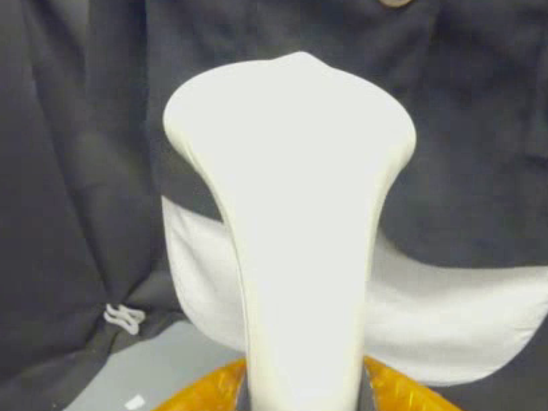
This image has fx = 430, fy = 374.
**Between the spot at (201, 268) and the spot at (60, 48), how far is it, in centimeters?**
~74.5 cm

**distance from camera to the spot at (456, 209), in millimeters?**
~262 mm

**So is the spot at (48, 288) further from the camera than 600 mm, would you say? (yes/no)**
yes

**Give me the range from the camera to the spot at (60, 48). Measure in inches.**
~31.3 in

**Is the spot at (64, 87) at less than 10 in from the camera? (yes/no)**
no

